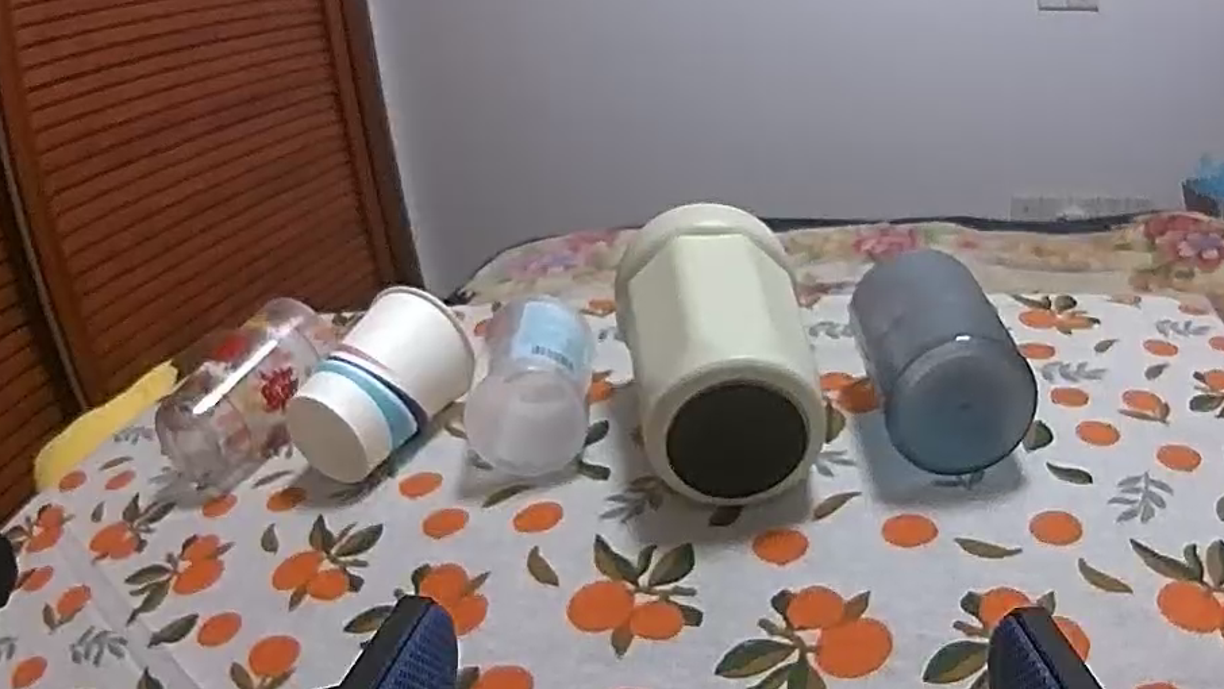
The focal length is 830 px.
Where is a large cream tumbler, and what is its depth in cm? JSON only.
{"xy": [726, 372], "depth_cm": 29.4}
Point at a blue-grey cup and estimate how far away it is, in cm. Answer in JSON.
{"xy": [942, 378], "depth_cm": 30.8}
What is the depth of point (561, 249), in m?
1.52
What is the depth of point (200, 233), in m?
0.94
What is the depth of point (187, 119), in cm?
90.3
